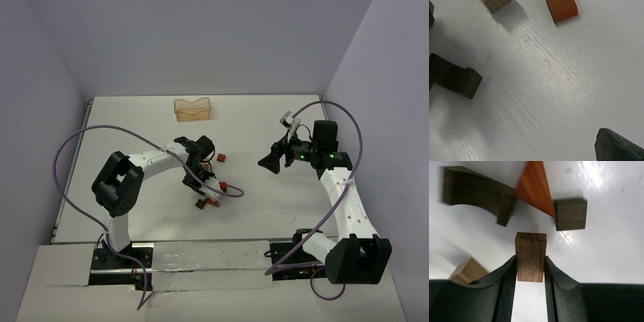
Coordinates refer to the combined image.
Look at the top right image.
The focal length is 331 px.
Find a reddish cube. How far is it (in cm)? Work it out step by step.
Position in the image: (562, 5)
Edges: (550, 10), (574, 0)
Size in the image = √((574 - 550)² + (10 - 0)²) = 26 px
Actual size ≈ 3.0 cm
Depth = focal length · actual size / size in the image = 331 · 3.0 / 26 = 38.2 cm
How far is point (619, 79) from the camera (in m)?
0.351
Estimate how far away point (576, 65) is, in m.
0.366
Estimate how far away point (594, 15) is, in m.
0.376
